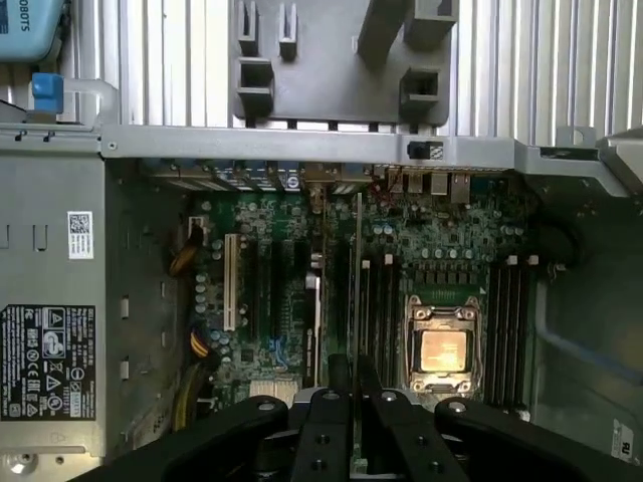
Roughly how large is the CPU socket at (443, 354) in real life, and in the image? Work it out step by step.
Actual size: about 8.3 cm
Edges: (443, 306), (443, 393)
Size in pixels = 393 - 306 = 87 px
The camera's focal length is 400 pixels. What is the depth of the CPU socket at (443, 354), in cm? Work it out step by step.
Depth = focal length * actual size / size in pixels = 400 * 8.3 / 87 = 38.2 cm
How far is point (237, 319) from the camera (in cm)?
35.7
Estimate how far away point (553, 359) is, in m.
0.354
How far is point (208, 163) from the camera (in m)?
0.240
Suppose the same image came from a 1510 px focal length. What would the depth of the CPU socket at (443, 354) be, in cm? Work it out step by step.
Depth = focal length * actual size / size in pixels = 1510 * 8.3 / 87 = 144.1 cm
